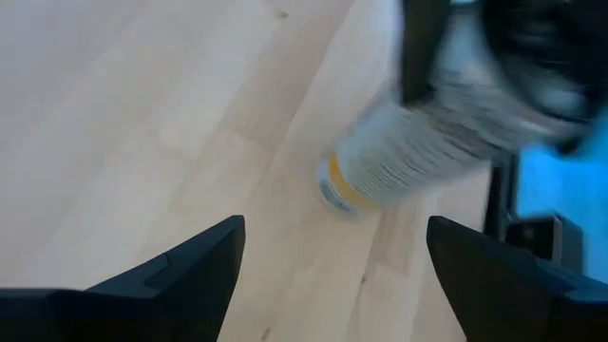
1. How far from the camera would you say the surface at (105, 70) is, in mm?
The surface at (105, 70) sits about 212 millimetres away.
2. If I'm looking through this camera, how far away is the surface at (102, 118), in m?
Close to 0.201 metres.
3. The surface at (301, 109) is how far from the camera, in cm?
Around 24.7 centimetres.
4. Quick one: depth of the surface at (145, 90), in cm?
It's roughly 21.6 centimetres from the lens.
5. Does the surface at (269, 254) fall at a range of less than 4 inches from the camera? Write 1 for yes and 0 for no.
0
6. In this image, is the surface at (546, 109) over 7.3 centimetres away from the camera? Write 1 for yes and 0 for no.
1
